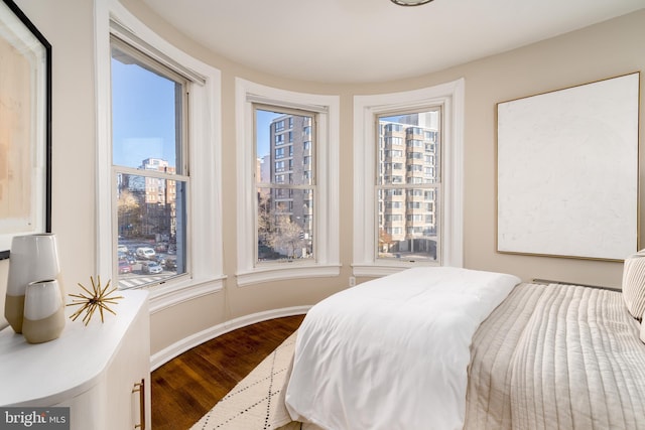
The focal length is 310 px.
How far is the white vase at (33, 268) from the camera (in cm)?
91.0
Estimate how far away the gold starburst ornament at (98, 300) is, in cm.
104.4
